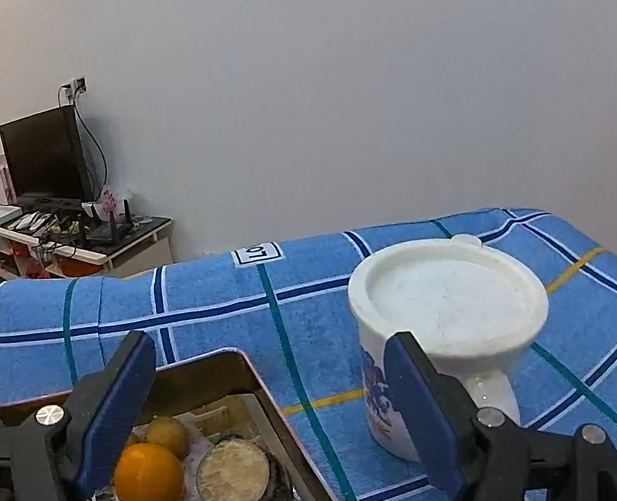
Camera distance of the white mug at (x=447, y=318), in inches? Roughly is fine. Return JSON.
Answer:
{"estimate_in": 6}
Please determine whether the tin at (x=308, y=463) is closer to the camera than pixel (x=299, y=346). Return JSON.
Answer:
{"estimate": true}
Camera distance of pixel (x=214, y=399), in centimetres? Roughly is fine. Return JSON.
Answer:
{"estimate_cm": 23}
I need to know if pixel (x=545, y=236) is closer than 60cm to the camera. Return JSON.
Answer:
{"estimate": true}
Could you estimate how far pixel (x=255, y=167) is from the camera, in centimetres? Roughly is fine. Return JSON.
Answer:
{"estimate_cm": 127}
